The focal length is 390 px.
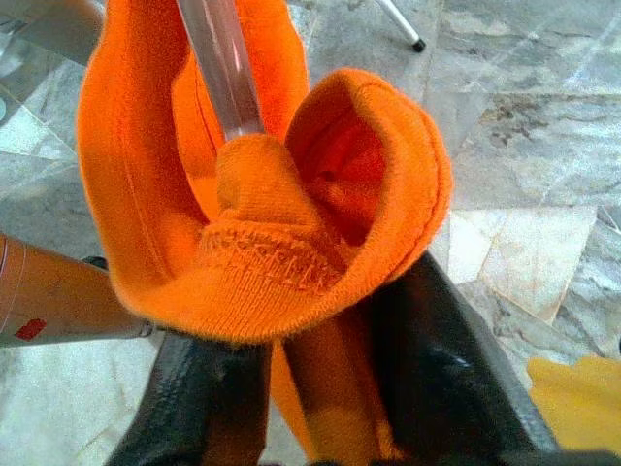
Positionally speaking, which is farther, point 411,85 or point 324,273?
point 411,85

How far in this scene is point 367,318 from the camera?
0.07 m

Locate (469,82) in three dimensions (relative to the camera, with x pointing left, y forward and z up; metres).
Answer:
(-0.403, 1.002, 0.375)

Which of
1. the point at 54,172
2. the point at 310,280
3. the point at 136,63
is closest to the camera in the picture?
the point at 310,280

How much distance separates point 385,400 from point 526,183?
41.22 inches

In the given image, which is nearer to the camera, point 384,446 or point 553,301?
point 384,446

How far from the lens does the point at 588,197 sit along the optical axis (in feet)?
3.23

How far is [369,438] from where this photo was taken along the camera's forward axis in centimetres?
6.6

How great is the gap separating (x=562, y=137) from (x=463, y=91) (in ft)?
0.93

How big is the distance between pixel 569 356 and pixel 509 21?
863mm

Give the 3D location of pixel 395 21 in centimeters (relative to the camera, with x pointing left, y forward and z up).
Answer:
(-20.3, 94.8, 50.0)

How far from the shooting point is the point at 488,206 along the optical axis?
0.94 meters

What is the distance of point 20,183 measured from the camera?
879mm

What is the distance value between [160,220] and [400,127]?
56 millimetres

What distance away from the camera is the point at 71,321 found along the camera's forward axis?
1.040 ft

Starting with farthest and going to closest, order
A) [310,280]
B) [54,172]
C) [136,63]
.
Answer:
[54,172] → [136,63] → [310,280]

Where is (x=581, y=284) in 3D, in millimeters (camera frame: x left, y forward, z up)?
(-639, 929, -131)

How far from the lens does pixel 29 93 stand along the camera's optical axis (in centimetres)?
92.5

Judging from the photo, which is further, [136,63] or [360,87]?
[136,63]

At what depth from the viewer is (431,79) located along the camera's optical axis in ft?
3.24

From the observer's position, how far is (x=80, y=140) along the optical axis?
9.5 centimetres

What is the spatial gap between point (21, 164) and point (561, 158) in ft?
4.23
